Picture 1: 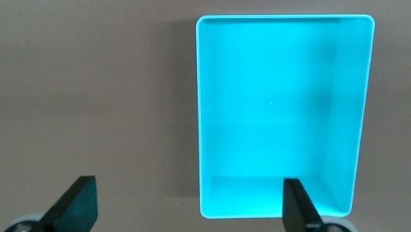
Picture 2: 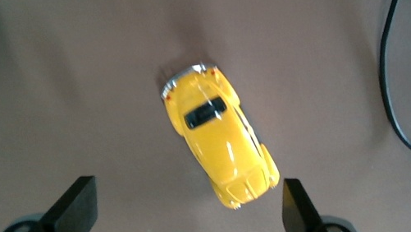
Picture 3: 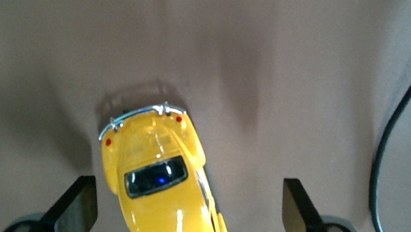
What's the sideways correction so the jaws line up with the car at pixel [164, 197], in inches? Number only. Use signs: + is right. -0.4
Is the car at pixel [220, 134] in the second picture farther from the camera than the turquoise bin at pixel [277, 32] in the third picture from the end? No.
